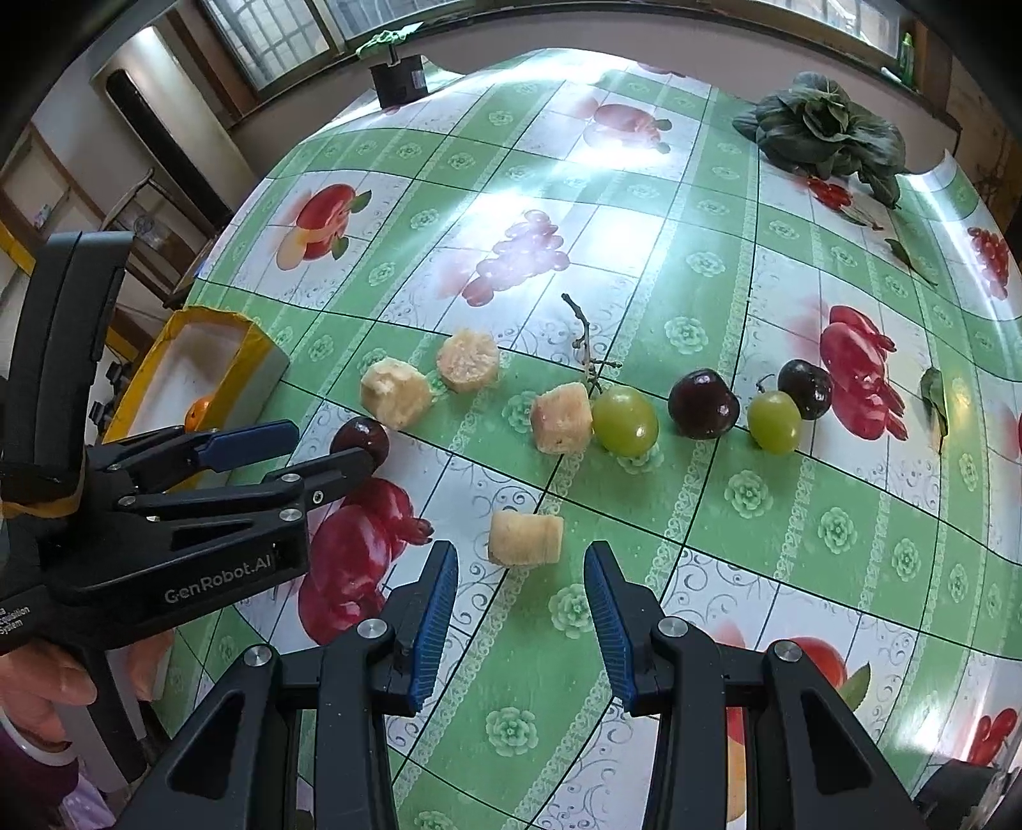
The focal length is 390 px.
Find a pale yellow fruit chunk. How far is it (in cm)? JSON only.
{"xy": [526, 540], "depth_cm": 13.3}
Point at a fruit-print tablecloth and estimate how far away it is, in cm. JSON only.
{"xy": [703, 505], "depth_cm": 14.6}
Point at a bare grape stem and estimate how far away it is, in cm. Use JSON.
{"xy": [584, 343], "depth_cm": 18.0}
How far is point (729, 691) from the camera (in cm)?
6.2
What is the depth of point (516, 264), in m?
0.215
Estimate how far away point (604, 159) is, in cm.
24.5
